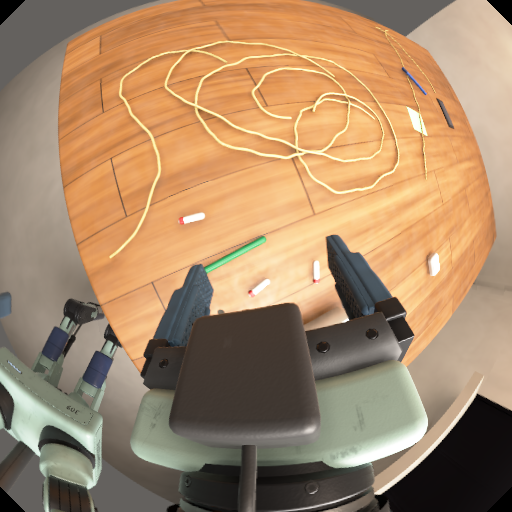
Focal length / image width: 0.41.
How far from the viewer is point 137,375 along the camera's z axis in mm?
1005

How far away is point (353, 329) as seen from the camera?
0.210 feet

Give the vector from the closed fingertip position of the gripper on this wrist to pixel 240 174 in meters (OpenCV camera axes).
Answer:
(-0.034, -0.147, 0.180)

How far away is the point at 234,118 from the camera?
32.7 centimetres

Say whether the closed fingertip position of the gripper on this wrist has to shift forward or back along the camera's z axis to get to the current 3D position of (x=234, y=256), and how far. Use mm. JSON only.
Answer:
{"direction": "forward", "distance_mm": 177}

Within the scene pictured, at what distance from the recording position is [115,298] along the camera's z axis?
302mm

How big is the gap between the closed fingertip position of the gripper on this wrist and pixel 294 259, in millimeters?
221

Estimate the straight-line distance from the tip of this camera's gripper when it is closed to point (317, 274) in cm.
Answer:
23.9

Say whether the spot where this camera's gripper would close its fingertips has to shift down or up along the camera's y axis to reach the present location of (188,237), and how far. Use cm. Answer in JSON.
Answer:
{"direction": "up", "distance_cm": 3.7}

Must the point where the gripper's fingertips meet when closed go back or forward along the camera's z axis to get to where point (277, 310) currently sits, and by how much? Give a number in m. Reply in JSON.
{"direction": "back", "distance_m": 0.105}

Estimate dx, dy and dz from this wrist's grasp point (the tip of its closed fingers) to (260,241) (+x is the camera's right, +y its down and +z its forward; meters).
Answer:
(0.000, -0.031, 0.185)

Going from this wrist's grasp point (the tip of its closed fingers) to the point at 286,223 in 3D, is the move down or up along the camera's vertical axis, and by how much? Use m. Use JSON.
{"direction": "up", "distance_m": 0.065}

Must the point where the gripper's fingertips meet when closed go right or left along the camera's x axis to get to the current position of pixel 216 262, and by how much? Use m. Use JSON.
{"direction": "left", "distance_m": 0.071}

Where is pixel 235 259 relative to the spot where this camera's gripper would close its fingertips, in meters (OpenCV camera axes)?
(-0.042, -0.001, 0.188)

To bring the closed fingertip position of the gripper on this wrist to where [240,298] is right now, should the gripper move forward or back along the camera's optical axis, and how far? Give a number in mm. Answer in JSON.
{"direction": "forward", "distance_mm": 195}

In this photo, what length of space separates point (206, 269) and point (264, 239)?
10.7cm

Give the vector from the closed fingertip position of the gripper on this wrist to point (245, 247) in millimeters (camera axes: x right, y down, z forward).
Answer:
(-25, -21, 180)

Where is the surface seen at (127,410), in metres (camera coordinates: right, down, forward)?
(-0.919, 1.104, 0.989)
